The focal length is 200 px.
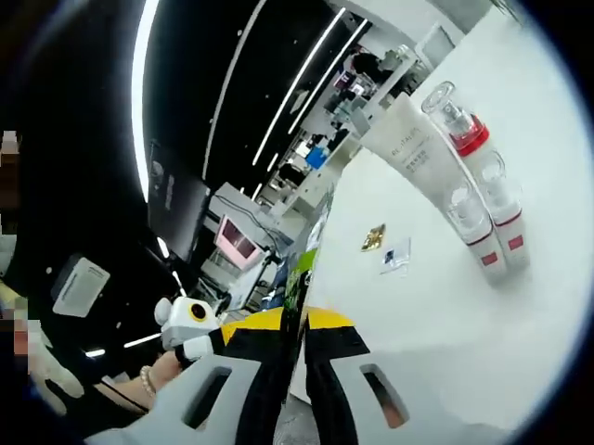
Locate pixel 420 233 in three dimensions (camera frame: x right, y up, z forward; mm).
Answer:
(209, -16, 277)

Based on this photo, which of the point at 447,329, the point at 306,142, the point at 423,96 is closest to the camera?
the point at 447,329

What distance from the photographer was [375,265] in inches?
13.60

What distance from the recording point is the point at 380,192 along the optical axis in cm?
51.7

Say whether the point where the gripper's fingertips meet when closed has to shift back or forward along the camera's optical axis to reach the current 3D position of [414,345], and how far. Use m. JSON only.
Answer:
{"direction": "forward", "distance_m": 0.036}

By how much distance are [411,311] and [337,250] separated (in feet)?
1.149

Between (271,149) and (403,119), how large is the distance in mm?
5798

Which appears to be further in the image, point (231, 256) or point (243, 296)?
point (231, 256)

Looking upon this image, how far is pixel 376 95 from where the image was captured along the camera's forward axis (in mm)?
2349

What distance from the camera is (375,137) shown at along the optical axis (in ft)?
0.468

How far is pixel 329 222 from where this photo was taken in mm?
787

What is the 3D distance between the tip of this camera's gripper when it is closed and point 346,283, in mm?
297

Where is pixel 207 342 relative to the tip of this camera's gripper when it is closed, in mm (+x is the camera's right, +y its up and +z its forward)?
(-88, -50, 11)

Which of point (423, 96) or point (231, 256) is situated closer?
point (423, 96)

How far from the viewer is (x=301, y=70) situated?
359.3 cm

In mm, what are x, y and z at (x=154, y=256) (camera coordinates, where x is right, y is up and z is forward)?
(-1085, -256, 1235)

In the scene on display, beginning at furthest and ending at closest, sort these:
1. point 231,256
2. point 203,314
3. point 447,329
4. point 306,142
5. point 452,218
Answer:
1. point 306,142
2. point 231,256
3. point 203,314
4. point 447,329
5. point 452,218

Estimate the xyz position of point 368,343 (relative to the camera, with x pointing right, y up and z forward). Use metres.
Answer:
(0.107, -0.172, 0.230)

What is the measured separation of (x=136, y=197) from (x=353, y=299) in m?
2.990

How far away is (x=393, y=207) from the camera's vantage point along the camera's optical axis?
410 mm

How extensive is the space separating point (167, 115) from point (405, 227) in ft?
8.923

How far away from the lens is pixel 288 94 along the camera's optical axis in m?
4.000

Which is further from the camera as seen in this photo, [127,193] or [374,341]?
[127,193]

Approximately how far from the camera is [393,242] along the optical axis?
33.8 cm

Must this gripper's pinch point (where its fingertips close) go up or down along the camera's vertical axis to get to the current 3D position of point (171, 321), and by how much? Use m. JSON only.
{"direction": "down", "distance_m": 0.064}

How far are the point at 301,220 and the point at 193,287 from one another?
3.014 m

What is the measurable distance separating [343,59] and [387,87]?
9.958ft
